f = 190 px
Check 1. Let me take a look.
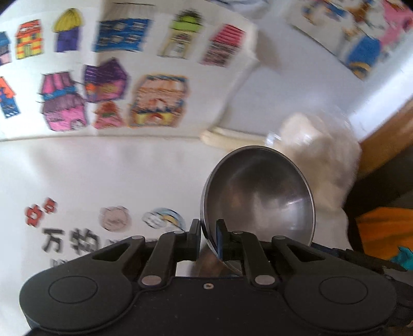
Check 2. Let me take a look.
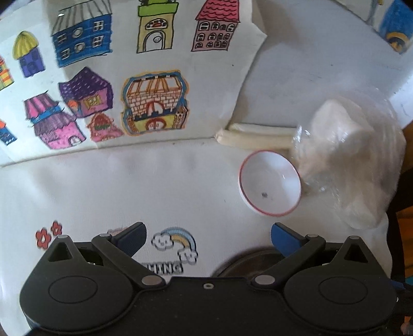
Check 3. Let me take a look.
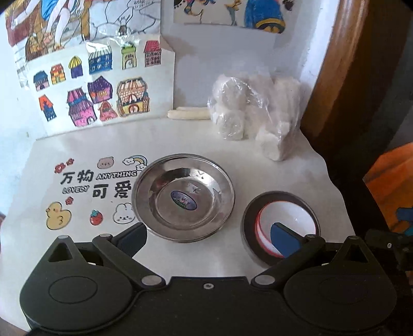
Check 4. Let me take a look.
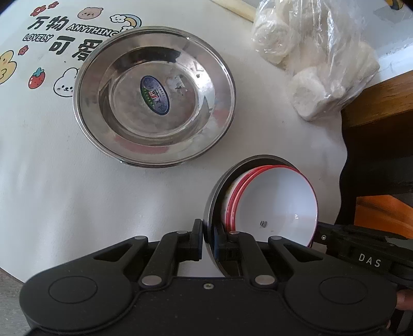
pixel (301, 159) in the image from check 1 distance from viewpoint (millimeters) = 276
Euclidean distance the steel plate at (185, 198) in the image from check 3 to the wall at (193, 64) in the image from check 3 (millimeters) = 292
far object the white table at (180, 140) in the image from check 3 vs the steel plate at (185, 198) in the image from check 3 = white table
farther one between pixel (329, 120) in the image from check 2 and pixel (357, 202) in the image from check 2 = pixel (357, 202) in the image from check 2
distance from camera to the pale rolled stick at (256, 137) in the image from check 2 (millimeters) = 268
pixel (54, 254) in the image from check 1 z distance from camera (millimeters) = 169
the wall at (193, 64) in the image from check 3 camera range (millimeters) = 376
